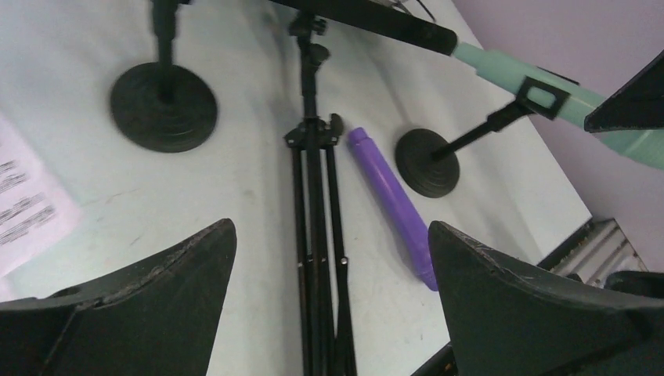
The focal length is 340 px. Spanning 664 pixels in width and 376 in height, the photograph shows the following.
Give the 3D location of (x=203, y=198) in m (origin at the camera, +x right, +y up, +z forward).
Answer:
(-0.141, -0.010, 0.362)

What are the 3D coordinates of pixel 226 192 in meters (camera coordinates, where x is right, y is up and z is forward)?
(-0.120, -0.004, 0.375)

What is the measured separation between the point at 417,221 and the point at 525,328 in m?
0.353

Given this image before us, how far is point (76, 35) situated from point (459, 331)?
0.472 m

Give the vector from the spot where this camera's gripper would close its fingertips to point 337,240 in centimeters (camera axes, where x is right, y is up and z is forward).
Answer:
(0.5, -3.9, 21.9)

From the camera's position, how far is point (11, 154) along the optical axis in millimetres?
304

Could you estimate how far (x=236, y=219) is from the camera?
368 mm

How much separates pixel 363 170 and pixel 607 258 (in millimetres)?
512

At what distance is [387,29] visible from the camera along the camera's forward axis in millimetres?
431

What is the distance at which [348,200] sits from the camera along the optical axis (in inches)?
17.19

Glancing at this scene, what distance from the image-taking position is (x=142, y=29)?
0.407 m

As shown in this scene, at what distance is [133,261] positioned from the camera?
0.314 meters

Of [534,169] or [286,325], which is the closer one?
[286,325]

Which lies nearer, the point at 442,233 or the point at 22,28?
the point at 442,233

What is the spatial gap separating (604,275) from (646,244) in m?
0.138

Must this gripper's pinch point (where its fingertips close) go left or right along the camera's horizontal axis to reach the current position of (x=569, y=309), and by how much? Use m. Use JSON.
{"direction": "right", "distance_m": 0.044}

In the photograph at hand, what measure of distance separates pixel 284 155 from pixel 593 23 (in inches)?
23.94

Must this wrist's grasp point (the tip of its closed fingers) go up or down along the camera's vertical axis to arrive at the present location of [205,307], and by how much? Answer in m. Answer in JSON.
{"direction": "down", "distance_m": 0.023}

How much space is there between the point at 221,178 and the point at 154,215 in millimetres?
78

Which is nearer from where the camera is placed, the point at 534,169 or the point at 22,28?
the point at 22,28

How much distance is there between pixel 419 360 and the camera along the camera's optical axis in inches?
15.49

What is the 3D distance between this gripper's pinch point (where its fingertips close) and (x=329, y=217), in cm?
26.2

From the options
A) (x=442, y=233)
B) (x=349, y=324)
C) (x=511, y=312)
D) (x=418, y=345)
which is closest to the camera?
(x=511, y=312)

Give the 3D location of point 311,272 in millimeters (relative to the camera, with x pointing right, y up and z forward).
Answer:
(-23, -85, 344)

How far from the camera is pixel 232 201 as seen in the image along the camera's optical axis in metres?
0.374

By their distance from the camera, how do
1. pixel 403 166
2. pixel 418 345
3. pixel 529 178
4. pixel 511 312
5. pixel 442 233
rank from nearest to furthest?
pixel 511 312 → pixel 442 233 → pixel 418 345 → pixel 403 166 → pixel 529 178

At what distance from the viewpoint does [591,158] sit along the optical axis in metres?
0.664
